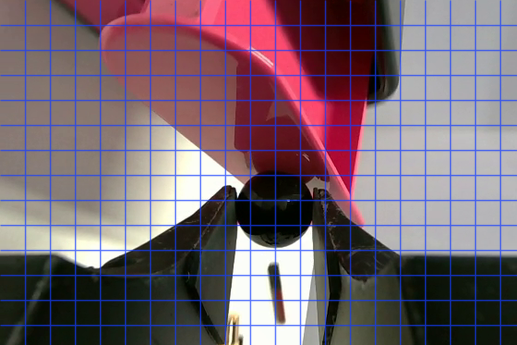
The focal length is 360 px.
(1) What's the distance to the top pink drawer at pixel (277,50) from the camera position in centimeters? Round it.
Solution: 19 centimeters
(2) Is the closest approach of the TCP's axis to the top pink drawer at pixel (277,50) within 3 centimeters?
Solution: yes
